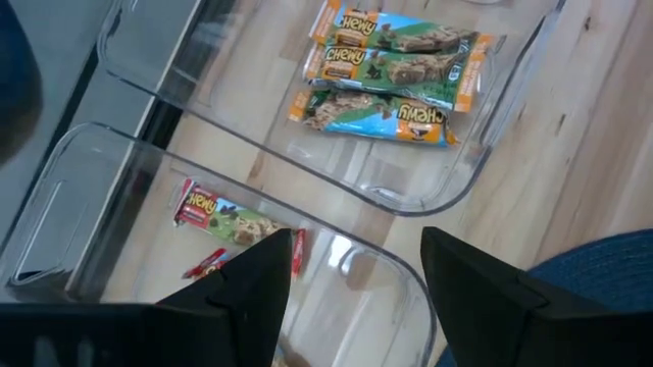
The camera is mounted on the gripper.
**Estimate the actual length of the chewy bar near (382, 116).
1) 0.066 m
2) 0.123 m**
2

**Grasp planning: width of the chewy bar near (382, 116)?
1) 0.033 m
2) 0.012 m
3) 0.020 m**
1

